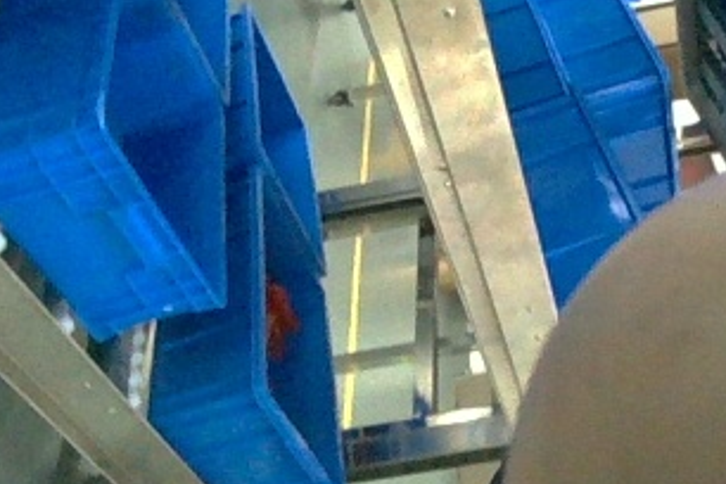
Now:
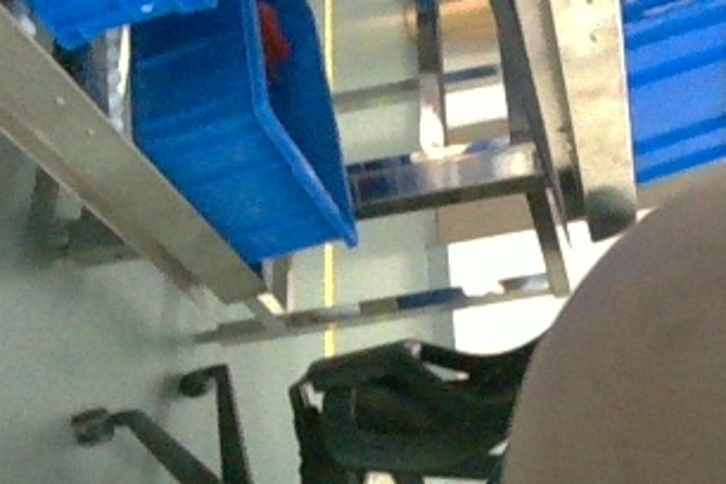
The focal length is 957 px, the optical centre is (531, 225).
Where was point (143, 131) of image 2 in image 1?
[157, 407]
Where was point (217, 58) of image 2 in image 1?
[226, 344]
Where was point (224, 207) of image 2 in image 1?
[223, 472]
